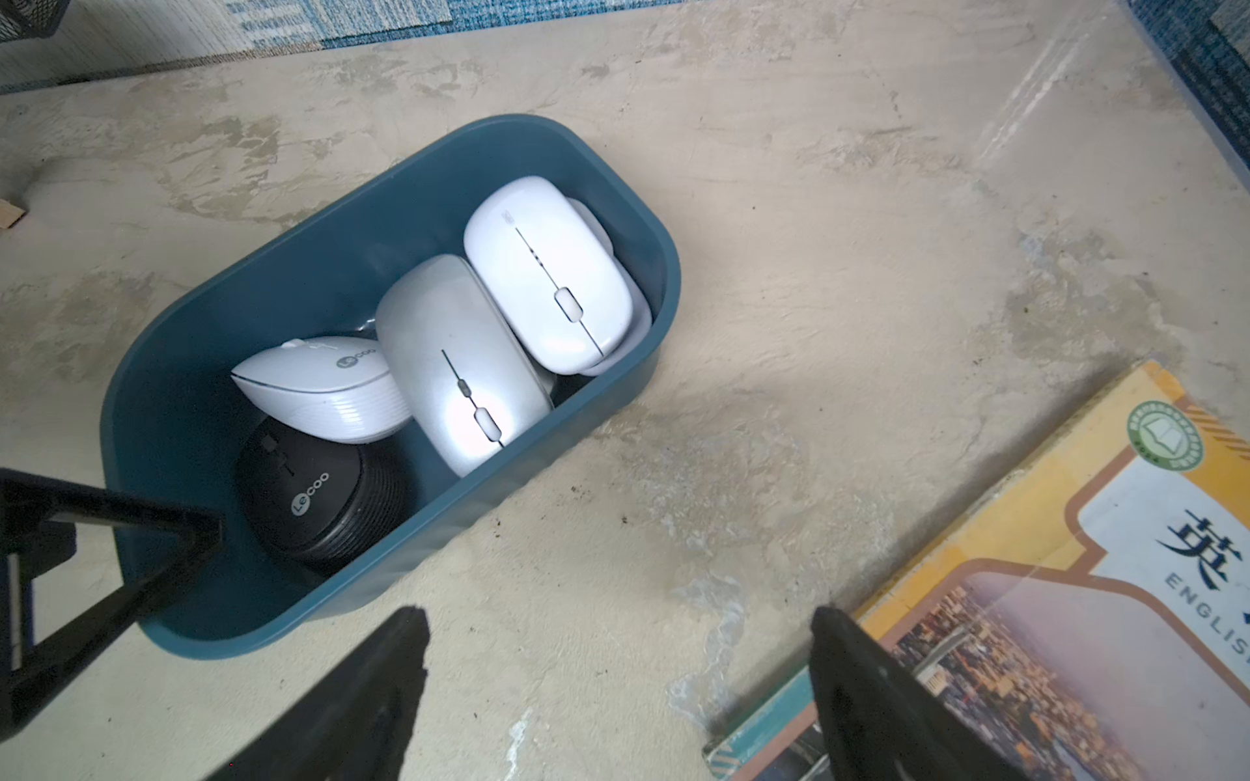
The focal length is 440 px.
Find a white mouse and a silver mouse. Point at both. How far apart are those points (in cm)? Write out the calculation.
White mouse: at (323, 383), depth: about 20.3 cm
Silver mouse: at (462, 369), depth: about 20.0 cm
Offset in the image plane: about 6.6 cm
Depth offset = 20.3 - 20.0 = 0.3 cm
Straight-line distance = sqrt(offset in the image plane^2 + depth offset^2) = sqrt(6.6^2 + 0.3^2) = 6.6 cm
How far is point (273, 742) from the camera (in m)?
0.061
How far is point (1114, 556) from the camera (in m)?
0.178
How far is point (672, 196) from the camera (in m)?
0.288
